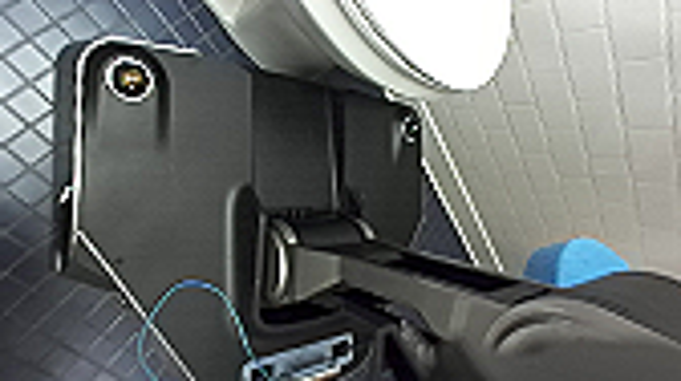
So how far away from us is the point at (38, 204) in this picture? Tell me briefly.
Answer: Approximately 64.7 cm.
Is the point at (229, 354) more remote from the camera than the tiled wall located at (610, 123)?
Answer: no
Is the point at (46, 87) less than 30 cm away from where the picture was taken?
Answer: no
